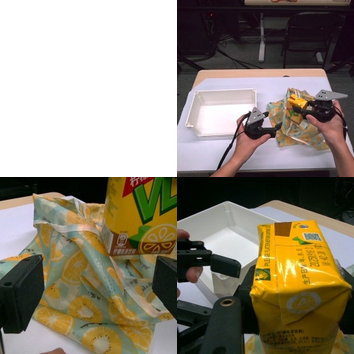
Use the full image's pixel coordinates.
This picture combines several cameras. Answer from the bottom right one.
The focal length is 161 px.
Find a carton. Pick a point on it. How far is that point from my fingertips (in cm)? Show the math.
Where the fingertips would meet: at (294, 274), depth ≈ 11.2 cm
Carton: at (299, 287), depth ≈ 6.3 cm
Forward = object depth - fingertip depth = 6.3 - 11.2 = -4.9 cm
Right of the fingertips ≈ -0.2 cm
Down from the fingertips ≈ 0.2 cm
Straight-line distance = √(forward² + right² + down²) = √((-4.9)² + (-0.2)² + 0.2²) = 4.9 cm
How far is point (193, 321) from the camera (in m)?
0.134
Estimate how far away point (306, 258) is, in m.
0.075
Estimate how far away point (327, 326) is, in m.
0.075
